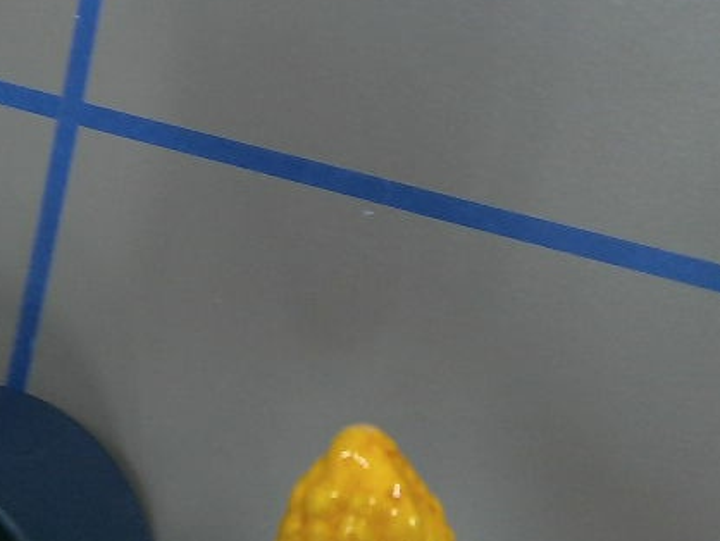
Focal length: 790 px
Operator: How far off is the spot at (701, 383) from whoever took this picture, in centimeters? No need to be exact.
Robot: 31
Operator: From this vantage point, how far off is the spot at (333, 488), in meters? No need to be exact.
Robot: 0.16
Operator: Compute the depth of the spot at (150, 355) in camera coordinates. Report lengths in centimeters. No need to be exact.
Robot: 34
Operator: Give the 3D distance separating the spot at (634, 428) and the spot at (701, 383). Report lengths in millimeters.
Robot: 30
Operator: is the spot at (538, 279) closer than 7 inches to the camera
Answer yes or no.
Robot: no
